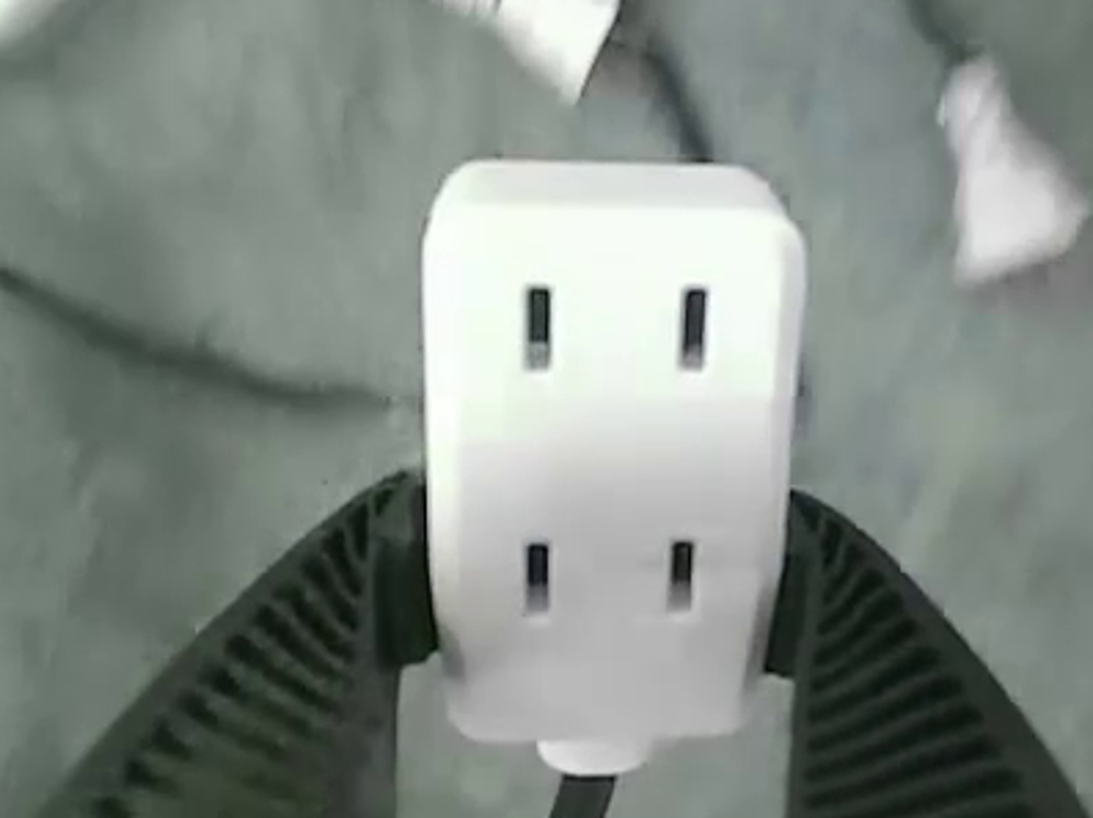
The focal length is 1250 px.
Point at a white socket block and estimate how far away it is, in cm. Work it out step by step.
Position in the image: (609, 307)
Edges: (428, 468), (788, 468)
Size in the image = 788 - 428 = 360 px
Physical size ~ 3.2 cm
Depth = focal length * physical size / size in the image = 1250 * 3.2 / 360 = 11.1 cm
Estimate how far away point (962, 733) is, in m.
0.09
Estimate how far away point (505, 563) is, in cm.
11.4
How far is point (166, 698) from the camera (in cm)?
9.3
